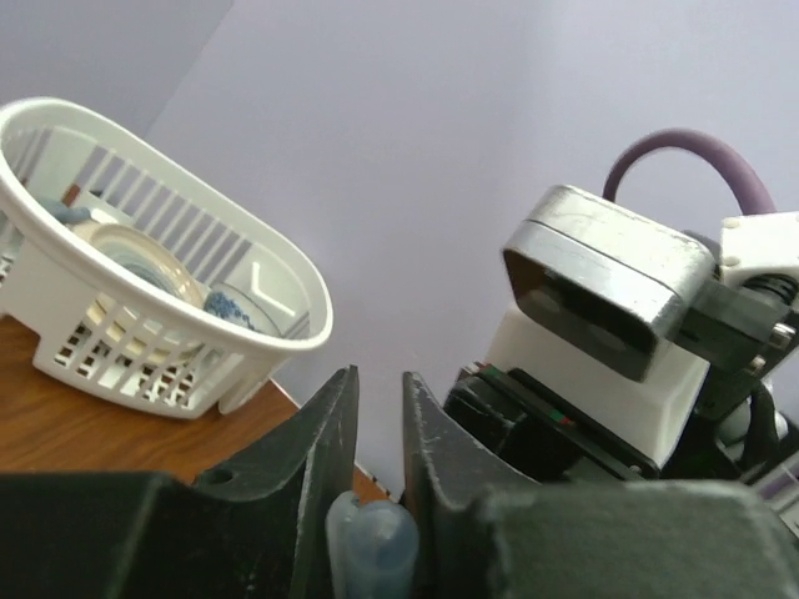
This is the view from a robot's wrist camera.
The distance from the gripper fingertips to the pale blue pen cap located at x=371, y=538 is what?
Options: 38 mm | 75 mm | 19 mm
75 mm
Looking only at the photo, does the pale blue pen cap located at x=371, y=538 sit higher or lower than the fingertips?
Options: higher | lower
lower
